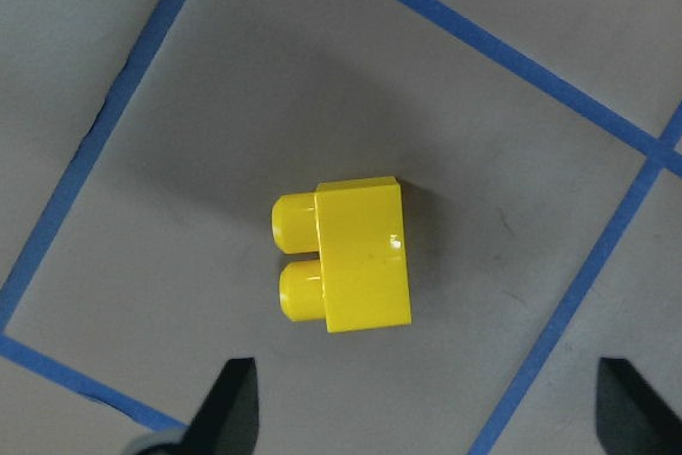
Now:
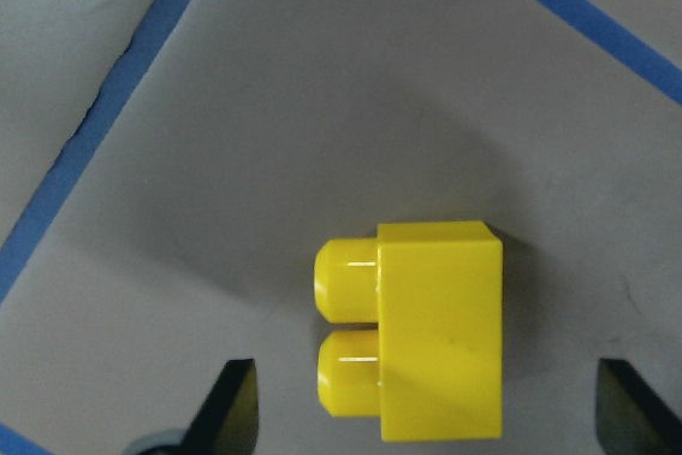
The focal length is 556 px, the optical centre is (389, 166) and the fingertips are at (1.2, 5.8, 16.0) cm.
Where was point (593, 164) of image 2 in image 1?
[471, 129]
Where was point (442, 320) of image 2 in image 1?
[364, 243]
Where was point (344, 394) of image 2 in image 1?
[300, 304]
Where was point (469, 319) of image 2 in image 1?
[383, 240]
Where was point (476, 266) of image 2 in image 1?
[384, 203]
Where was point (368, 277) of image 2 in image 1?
[310, 218]
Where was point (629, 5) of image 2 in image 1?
[488, 13]
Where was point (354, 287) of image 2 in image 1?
[301, 227]
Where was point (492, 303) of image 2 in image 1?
[398, 228]
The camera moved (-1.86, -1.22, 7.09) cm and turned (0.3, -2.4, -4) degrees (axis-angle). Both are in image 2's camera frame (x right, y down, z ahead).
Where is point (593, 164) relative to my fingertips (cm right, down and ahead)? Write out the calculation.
In image 1: (471, 129)
Lens distortion: small
Without the rotation = (471, 129) rotated by (-0.3, 2.4, 4) degrees = (497, 138)
Shift in x = 497 - 593 = -96 px
Pixels from centre = 497 - 389 = 108 px
Depth = (focal length * move right - pixels from centre * move ahead) / shift = (556 * (-1.86) - 108 * 7.09) / (-96) = (-1034.16 - 765.72) / (-96) = -1799.88 / (-96) = 18.7 cm
Right of the camera = (x - centre x) * depth / focal length = (593 - 389) * 18.7 / 556 = 6.9 cm
Down from the camera = (y - centre y) * depth / focal length = (164 - 166) * 18.7 / 556 = -0.1 cm
From the fingertips = (right, down, depth) - fingertips = (6.9, -0.1, 18.7) - (1.2, 5.8, 16.0) = (5.7, -5.9, 2.7) cm
Would closing now pinch that exact spot? no
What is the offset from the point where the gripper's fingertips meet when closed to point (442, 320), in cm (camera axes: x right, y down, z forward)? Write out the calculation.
In image 1: (364, 243)
Lens distortion: small
Without the rotation = (364, 243) rotated by (-0.3, 2.4, 4) degrees = (382, 245)
Shift in y = 245 - 320 = -75 px
Pixels from centre = 245 - 166 = 79 px
Depth = (focal length * move down - pixels from centre * move ahead) / shift = (556 * (-1.22) - 79 * 7.09) / (-75) = (-678.32 - 560.11) / (-75) = -1238.43 / (-75) = 16.5 cm
Right of the camera = (x - centre x) * depth / focal length = (442 - 389) * 16.5 / 556 = 1.6 cm
Down from the camera = (y - centre y) * depth / focal length = (320 - 166) * 16.5 / 556 = 4.6 cm
From the fingertips = (right, down, depth) - fingertips = (1.6, 4.6, 16.5) - (1.2, 5.8, 16.0) = (0.4, -1.2, 0.5) cm
Would closing now pinch that exact spot? maybe
